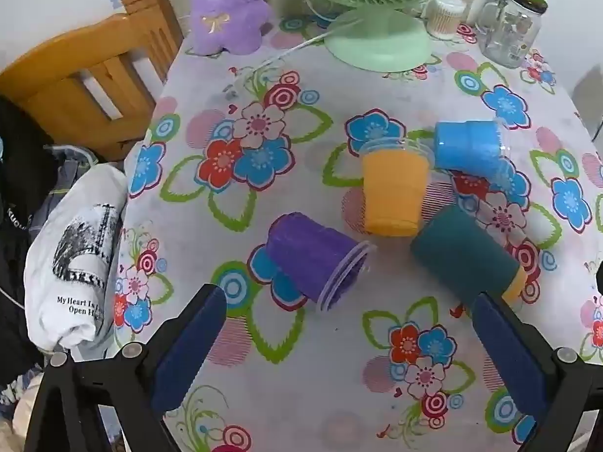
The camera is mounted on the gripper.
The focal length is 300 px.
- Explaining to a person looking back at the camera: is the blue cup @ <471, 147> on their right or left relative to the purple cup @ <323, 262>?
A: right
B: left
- B
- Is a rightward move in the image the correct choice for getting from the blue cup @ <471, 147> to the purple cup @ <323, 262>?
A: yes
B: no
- B
